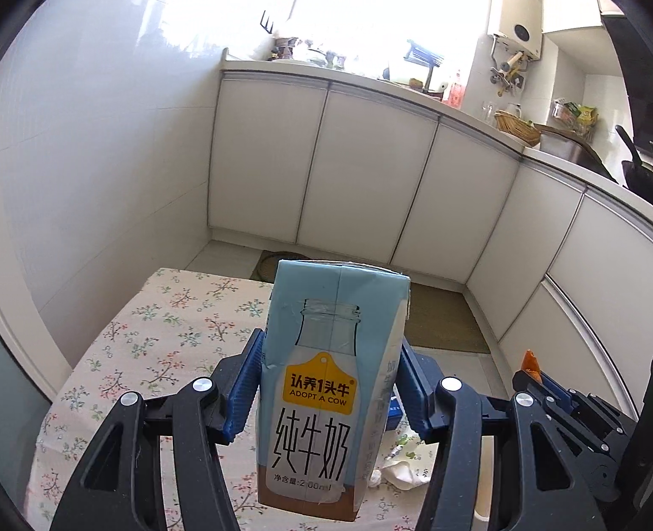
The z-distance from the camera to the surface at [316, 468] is 7.7 cm.
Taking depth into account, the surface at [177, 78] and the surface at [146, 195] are 34.4 cm apart.
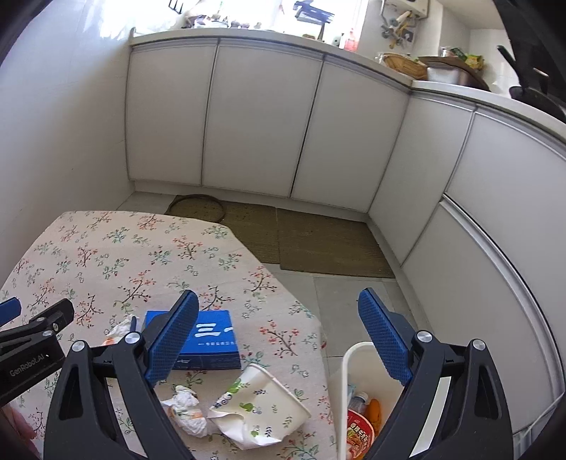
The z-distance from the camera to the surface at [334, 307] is 63.7 cm.
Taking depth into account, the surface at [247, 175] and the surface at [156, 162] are 42.6 cm apart.
